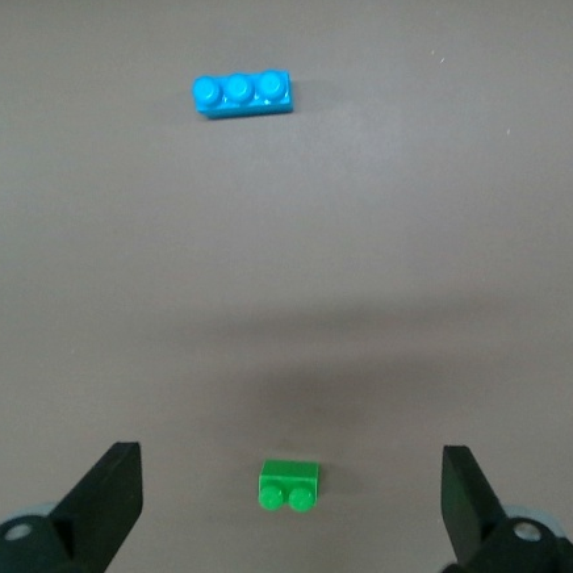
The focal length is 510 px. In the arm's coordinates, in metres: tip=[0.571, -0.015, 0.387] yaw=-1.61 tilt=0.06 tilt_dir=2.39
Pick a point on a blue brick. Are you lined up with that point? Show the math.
Blue brick: at (243, 92)
Going straight down, the gripper lands at: (331, 271)
Offset right in the image ≈ -0.079 m
Offset up in the image ≈ 0.182 m
Image right, in the arm's axes = (cos(yaw), sin(yaw)) = (cos(-1.61), sin(-1.61)) = (-0.039, -0.999)
Image up, in the arm's axes = (-sin(yaw), cos(yaw)) = (0.999, -0.039)
Move = offset right · image right + offset up · image up = -0.079 · (-0.039, -0.999) + 0.182 · (0.999, -0.039) = (0.185, 0.072) m
Goal = tip + move = (0.571, -0.015) + (0.185, 0.072) = (0.756, 0.057) m
Distance to move = √(0.185² + 0.072²) = 0.199 m
Lined up (within 0.02 m)? 0.199 ≥ 0.02, so no
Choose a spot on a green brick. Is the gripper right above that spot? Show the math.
Green brick: at (291, 486)
Going straight down, the gripper lands at: (331, 271)
Offset right in the image ≈ -0.046 m
Offset up in the image ≈ -0.224 m
Image right, in the arm's axes = (cos(yaw), sin(yaw)) = (cos(-1.61), sin(-1.61)) = (-0.039, -0.999)
Image up, in the arm's axes = (-sin(yaw), cos(yaw)) = (0.999, -0.039)
Move = offset right · image right + offset up · image up = -0.046 · (-0.039, -0.999) + (-0.224) · (0.999, -0.039) = (-0.222, 0.055) m
Goal = tip + move = (0.571, -0.015) + (-0.222, 0.055) = (0.349, 0.040) m
Distance to move = √((-0.222)² + 0.055²) = 0.229 m
Lined up (within 0.02 m)? 0.229 ≥ 0.02, so no
